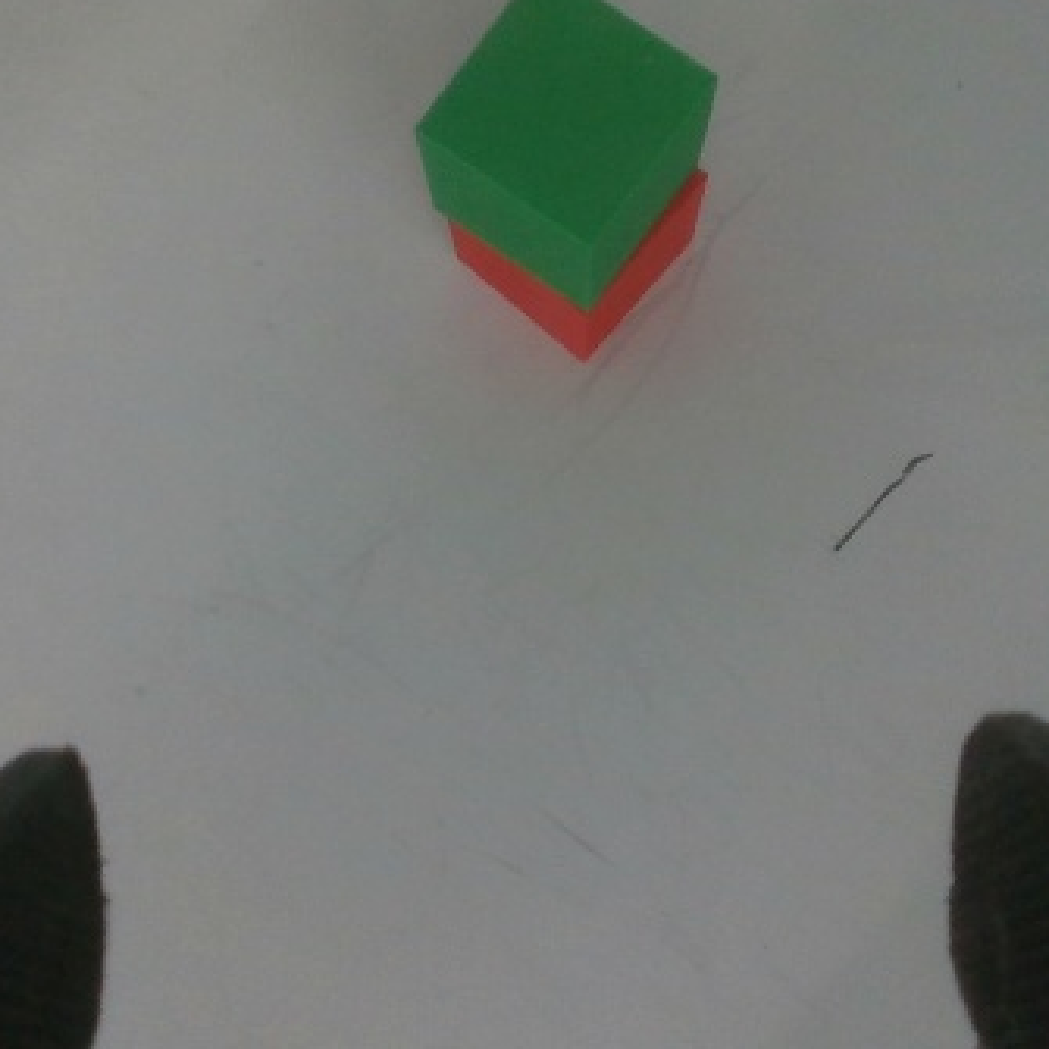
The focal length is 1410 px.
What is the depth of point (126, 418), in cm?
42.1
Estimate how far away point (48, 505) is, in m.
0.418
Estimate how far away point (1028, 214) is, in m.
0.408
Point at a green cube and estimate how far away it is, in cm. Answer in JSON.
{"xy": [562, 126], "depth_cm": 31.0}
